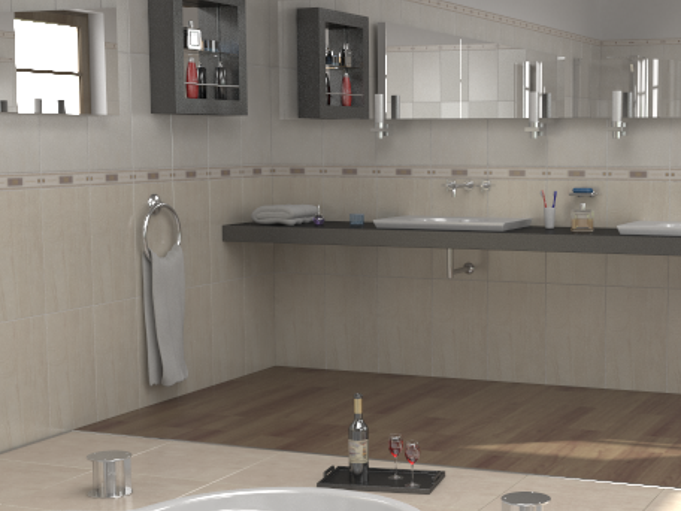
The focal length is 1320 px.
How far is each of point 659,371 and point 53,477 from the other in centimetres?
287

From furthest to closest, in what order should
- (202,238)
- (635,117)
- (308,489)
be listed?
(202,238) > (635,117) > (308,489)

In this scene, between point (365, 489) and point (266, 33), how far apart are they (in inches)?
123

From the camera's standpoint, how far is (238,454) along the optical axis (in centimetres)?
512

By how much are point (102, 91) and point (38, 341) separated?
3.47ft

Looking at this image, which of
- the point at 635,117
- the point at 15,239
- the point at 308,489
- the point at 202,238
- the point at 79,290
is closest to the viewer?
the point at 308,489

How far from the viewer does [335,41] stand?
22.0 ft

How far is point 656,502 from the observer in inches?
169

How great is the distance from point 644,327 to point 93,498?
9.31ft

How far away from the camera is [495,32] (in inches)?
249

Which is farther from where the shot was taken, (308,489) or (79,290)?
(79,290)

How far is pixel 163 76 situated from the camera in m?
6.02

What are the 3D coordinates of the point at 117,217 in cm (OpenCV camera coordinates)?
(-96, -16, 587)

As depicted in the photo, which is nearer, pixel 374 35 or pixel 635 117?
pixel 635 117

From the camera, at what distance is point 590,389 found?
6.29 metres

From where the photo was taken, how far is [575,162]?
247 inches

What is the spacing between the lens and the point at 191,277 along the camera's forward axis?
6.40 metres

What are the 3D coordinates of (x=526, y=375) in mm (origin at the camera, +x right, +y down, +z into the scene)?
(918, 594, 6478)

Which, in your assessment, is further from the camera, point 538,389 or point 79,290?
point 538,389

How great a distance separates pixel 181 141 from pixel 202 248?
54 centimetres

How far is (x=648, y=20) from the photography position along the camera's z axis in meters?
5.98

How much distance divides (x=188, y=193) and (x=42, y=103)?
1185mm

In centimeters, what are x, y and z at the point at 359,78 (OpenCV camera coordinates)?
(10, -88, 667)
